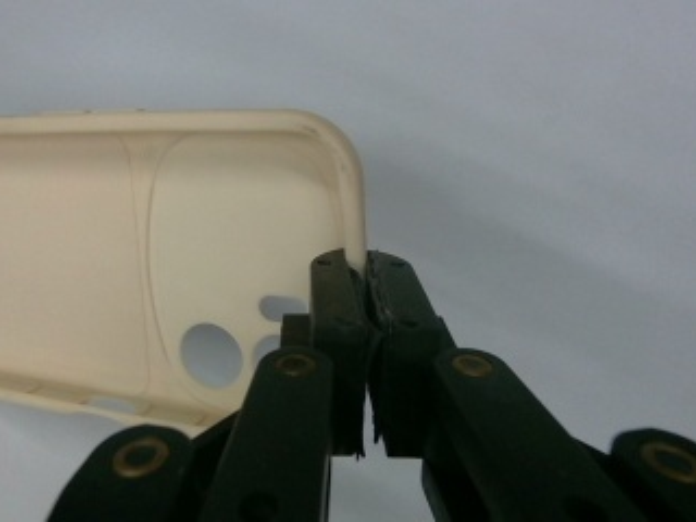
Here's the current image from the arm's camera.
Q1. what depth is the point at 686,283 at
Roughly is fine. Tell me briefly.
A1. Approximately 18cm.

Q2. Can you tell how far the point at 451,98 is from the camera? Roughly is fine. Tell me briefly.
A2. Roughly 19cm from the viewpoint.

Q3. From the camera's point of view, which is nearer: the point at 220,401 or the point at 690,327? Tell me briefly.
A3. Going with the point at 220,401.

Q4. Can you tell how far the point at 657,101 is from the camera? Roughly is fine. Tell me briefly.
A4. Roughly 19cm from the viewpoint.

Q5. Say the depth of the point at 196,294. Roughly is fine. Answer in a sentence.
A5. It's roughly 10cm from the lens.

Q6. Give me the depth of the point at 244,246. Roughly is fine. Answer in a sentence.
A6. It's roughly 9cm from the lens.

Q7. Say how far the point at 220,401 is from the point at 451,98. Roughly is fine. Tell me briefly.
A7. 15cm or so.

Q8. How far apart are the point at 686,283 and the point at 196,294 in real space, point to point? Roughly is fine. Tell me briefly.
A8. Around 18cm.

